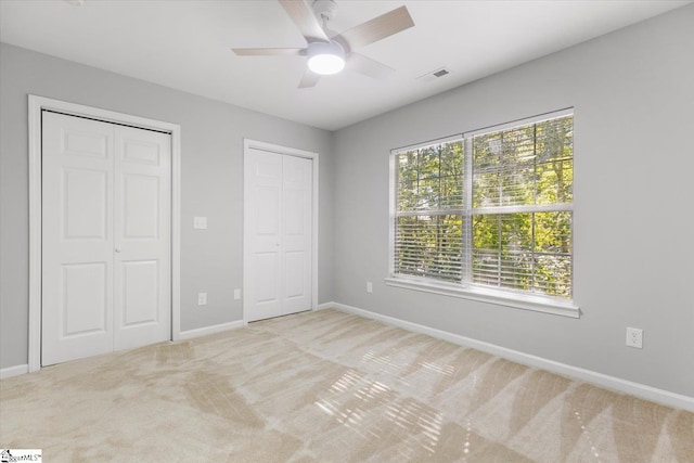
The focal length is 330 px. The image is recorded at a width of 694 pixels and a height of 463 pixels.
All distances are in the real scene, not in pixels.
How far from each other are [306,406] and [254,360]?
0.91 meters

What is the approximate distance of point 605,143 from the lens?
2398mm

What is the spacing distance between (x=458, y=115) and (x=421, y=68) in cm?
66

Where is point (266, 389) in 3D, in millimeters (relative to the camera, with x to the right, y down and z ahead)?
(-573, 1123, 2340)

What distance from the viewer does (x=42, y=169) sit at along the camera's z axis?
2.69 m

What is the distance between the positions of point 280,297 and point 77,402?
2318mm

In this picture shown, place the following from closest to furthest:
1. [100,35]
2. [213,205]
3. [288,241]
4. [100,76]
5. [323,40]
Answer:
[323,40] → [100,35] → [100,76] → [213,205] → [288,241]

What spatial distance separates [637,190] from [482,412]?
1838mm

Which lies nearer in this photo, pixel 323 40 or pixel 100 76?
pixel 323 40

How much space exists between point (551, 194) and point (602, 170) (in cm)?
37

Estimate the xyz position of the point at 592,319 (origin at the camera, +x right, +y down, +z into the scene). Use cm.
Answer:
(182, 65, 244)

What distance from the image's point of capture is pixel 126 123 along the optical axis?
309 cm

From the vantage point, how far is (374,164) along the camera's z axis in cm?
416

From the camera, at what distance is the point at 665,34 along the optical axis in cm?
216

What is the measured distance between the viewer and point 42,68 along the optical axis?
8.75 feet

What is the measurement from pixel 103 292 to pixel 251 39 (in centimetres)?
255

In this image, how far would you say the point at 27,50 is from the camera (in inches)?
102

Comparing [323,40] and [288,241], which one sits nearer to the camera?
[323,40]

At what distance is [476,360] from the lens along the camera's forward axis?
2.86 meters

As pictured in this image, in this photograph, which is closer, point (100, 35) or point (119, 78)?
point (100, 35)

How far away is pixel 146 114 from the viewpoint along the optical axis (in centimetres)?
318

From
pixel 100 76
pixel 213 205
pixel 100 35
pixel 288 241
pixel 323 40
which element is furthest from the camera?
pixel 288 241

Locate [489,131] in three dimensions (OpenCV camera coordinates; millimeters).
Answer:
(1330, -930, 3076)
